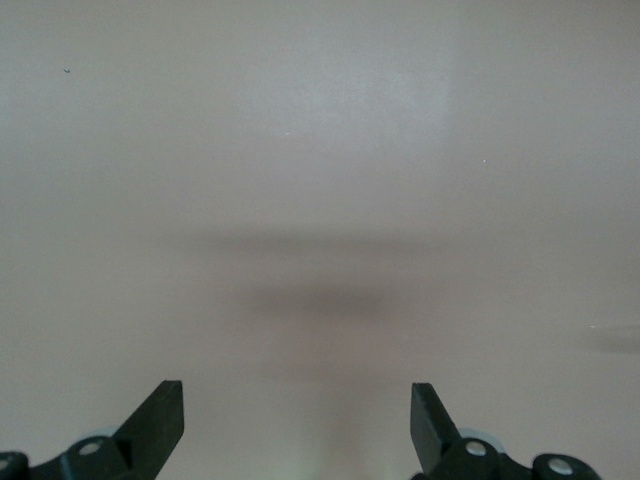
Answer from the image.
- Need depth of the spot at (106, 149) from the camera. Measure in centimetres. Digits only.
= 54.8
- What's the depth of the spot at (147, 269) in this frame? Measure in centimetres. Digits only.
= 58.7
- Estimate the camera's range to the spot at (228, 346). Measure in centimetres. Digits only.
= 61.1
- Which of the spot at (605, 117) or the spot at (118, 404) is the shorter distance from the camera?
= spot at (605, 117)
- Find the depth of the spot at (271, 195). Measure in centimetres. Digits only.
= 55.6
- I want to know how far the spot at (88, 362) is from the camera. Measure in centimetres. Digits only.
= 62.5
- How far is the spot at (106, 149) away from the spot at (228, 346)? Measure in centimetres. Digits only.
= 34.3
